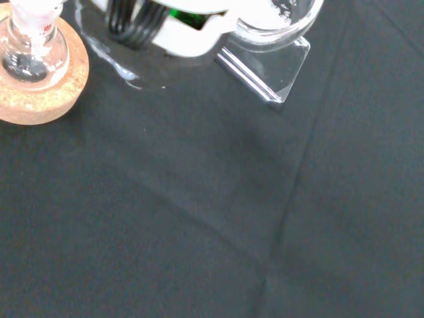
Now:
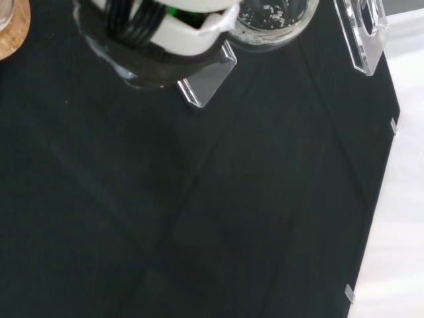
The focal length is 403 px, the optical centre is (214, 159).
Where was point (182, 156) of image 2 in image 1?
[275, 156]
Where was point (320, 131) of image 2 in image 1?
out of view
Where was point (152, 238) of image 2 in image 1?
[265, 247]
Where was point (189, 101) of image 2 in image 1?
[268, 99]
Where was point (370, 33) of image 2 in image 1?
out of view
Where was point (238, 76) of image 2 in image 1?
[316, 61]
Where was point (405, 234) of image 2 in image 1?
out of view
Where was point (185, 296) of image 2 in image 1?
[322, 306]
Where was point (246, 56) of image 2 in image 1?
[319, 39]
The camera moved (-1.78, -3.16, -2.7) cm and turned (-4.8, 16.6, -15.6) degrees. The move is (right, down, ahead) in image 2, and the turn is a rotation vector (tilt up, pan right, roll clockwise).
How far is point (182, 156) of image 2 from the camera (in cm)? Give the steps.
In image 1: (275, 156)
Lens distortion: small
With the camera's turn undone = (275, 156) rotated by (4.8, -16.6, 15.6) degrees = (162, 123)
Parallax in y = 123 - 156 = -33 px
Pixels from centre = 123 - 159 = -36 px
Depth = (focal length × move down - pixels from centre × move ahead) / parallax = (403 × (-3.16) - (-36) × (-2.7)) / (-33) = (-1273.48 - 97.2) / (-33) = -1370.68 / (-33) = 41.5 cm
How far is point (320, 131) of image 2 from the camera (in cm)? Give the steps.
In image 1: out of view, so can't triangulate
Depth by eye ≈ 66.8 cm
